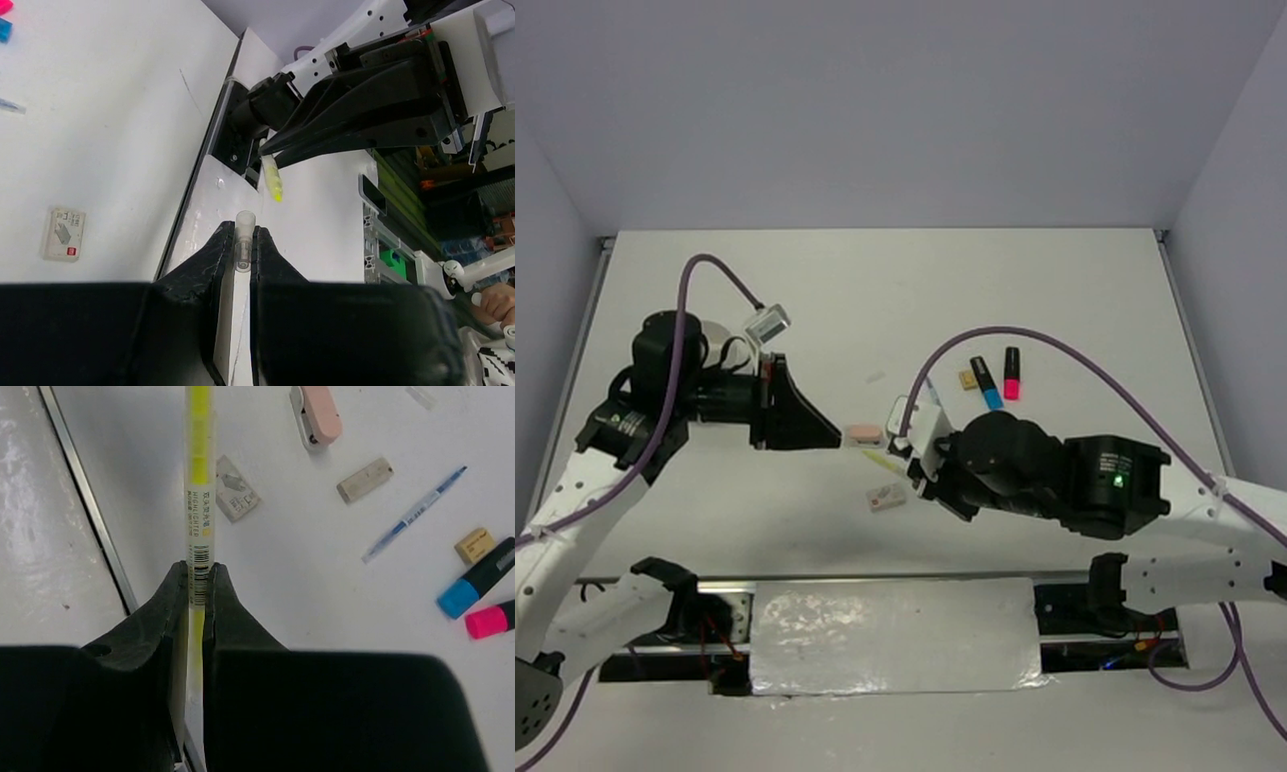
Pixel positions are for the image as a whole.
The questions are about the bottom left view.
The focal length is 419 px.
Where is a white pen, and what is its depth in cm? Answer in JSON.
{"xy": [415, 514], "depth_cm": 41.1}
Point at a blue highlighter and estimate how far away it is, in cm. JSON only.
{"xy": [481, 578], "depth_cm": 40.4}
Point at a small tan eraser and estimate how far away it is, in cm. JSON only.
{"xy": [474, 545], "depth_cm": 40.8}
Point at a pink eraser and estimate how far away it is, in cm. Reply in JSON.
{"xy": [320, 412], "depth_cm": 37.0}
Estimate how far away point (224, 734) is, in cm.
3.0
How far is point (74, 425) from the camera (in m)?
0.377
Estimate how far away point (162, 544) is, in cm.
38.1
